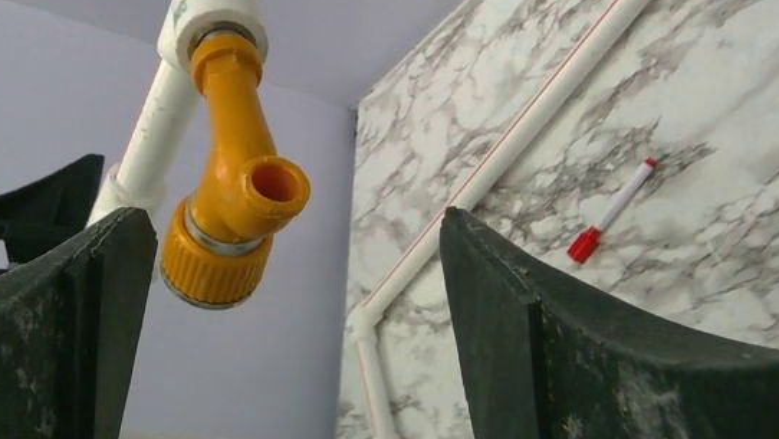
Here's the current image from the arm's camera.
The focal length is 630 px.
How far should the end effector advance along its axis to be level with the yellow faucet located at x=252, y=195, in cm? approximately 2.1cm
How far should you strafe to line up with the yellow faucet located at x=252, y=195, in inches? left 0.5in
